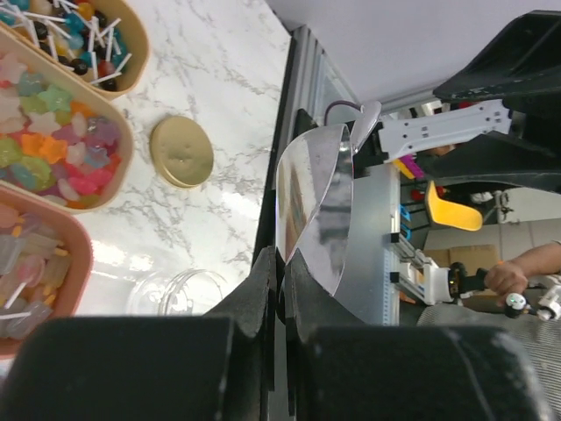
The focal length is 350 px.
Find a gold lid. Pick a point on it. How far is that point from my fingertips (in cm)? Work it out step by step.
Where the fingertips would meet: pixel (281, 254), depth: about 14.9 cm
Gold lid: pixel (180, 144), depth: about 39.0 cm
Ahead = object depth - fingertip depth = 39.0 - 14.9 = 24.1 cm
Right of the fingertips: about -11.8 cm
Down from the fingertips: about -9.5 cm
Straight-line distance = sqrt(ahead^2 + right^2 + down^2) = sqrt(24.1^2 + (-11.8)^2 + (-9.5)^2) = 28.5 cm
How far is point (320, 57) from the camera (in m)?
0.74
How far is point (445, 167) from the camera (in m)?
0.22
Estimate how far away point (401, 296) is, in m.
1.03
